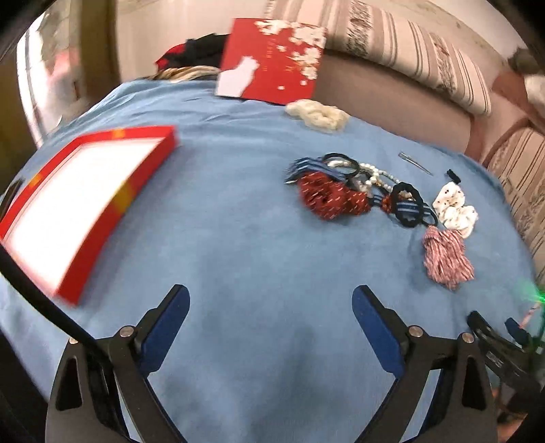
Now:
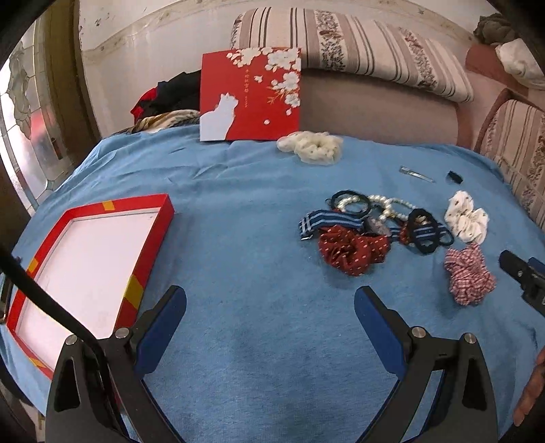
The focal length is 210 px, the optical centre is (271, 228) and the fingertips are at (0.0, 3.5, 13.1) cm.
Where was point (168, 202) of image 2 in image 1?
[173, 134]
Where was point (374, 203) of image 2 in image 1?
[363, 170]
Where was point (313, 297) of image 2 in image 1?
[284, 230]
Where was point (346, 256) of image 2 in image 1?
[322, 198]
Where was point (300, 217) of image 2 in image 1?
[289, 164]
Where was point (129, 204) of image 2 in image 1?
[137, 133]
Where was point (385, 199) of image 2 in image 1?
[374, 169]
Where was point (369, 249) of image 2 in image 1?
[345, 197]
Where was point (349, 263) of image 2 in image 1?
[323, 205]
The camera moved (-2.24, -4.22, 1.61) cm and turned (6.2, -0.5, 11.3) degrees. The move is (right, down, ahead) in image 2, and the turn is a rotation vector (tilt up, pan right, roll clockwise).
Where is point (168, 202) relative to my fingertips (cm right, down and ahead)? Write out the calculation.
Same point in image 1: (173, 134)
Lens distortion: too large to triangulate
Estimated depth ≈ 24.8 cm
Right of the camera ≈ -13.3 cm
Down from the camera ≈ -3.3 cm
From the fingertips = (right, down, depth) - fingertips = (-13.3, -3.3, 24.8) - (0.0, 3.5, 13.1) = (-13.3, -6.8, 11.7) cm
Between the fingers? no
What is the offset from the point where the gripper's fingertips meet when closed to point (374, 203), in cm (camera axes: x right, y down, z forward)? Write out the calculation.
Same point in image 1: (363, 170)
Lens distortion: too large to triangulate
Estimated depth ≈ 26.2 cm
Right of the camera ≈ 14.1 cm
Down from the camera ≈ -3.4 cm
From the fingertips = (right, down, depth) - fingertips = (14.1, -3.4, 26.2) - (0.0, 3.5, 13.1) = (14.1, -6.9, 13.1) cm
Between the fingers? no
